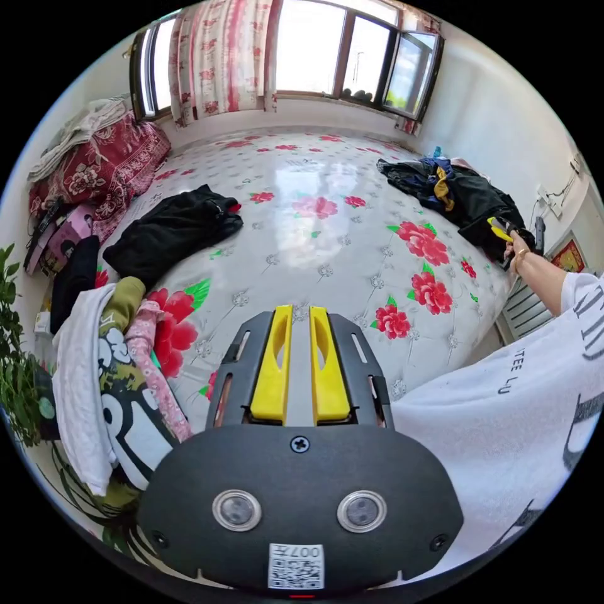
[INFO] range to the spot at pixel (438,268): 17.8in
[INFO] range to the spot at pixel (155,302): 11.7in
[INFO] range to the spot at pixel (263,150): 33.0in
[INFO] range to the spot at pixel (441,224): 23.4in
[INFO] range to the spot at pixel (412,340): 13.3in
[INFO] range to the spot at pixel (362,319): 14.0in
